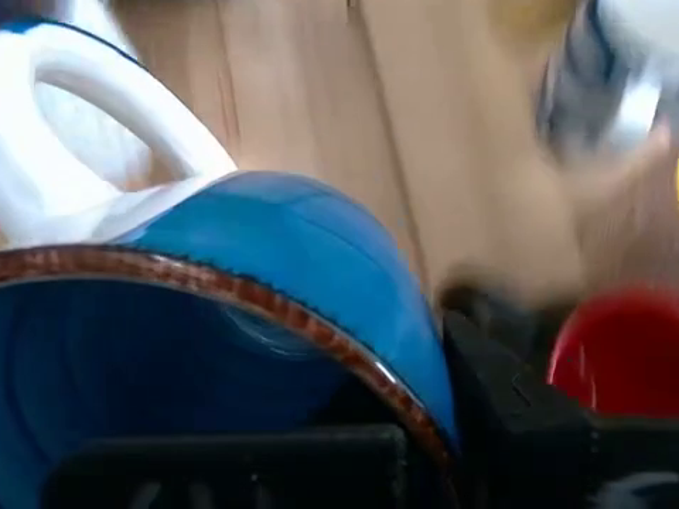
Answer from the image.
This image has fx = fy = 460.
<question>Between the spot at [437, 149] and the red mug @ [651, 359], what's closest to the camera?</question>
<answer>the red mug @ [651, 359]</answer>
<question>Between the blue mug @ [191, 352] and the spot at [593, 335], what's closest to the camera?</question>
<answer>the blue mug @ [191, 352]</answer>
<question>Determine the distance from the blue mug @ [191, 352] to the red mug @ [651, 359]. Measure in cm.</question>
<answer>around 18.8 centimetres</answer>
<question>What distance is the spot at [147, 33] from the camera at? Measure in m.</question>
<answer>around 0.388 metres</answer>
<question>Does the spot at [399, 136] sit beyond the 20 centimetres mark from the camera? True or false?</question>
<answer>true</answer>
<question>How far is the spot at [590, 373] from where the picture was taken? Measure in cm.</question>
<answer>around 19.1 centimetres</answer>
